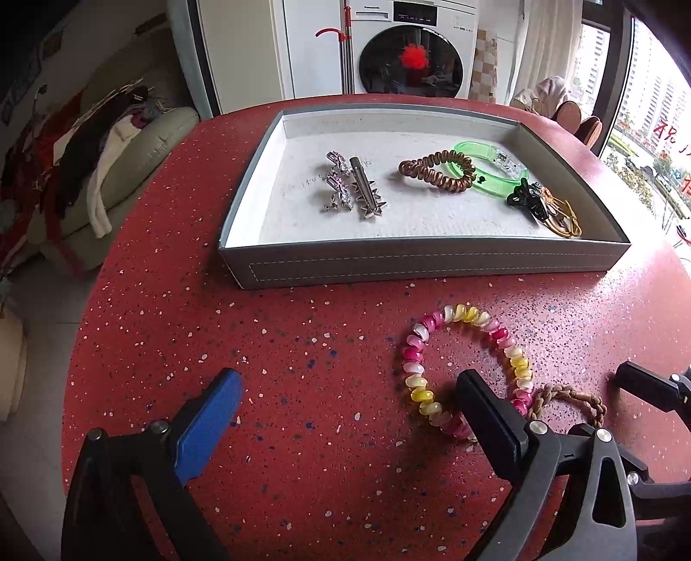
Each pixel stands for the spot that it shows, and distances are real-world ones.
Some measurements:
[request] How far are the spot at (355, 77) and the spot at (258, 181) from each other? Use a full sentence.
[reply] The direct distance between the spot at (355, 77) and the spot at (258, 181) works out to 46.1 inches.
[request] farther from camera: the spot at (547, 260) or the spot at (199, 188)? Use a full sentence.
[reply] In this photo, of the spot at (547, 260) and the spot at (199, 188), the more distant one is the spot at (199, 188).
[request] Find how much deeper the spot at (533, 181) is than the spot at (513, 238) in this image. Use a full sentence.
[reply] Compared with the spot at (513, 238), the spot at (533, 181) is farther from the lens by 3.7 inches.
[request] Relative to the camera, is the spot at (258, 181) nearer than the spot at (232, 166)? Return a boolean.
[reply] True
[request] How far back from the lens is the spot at (355, 77)? Use a full sentence.
[reply] The camera is separated from the spot at (355, 77) by 35.7 inches.
[request] What is the true 3D distance from the spot at (232, 166) to the spot at (513, 238)? Use a full sentence.
[reply] The 3D distance between the spot at (232, 166) and the spot at (513, 238) comes to 10.2 inches.
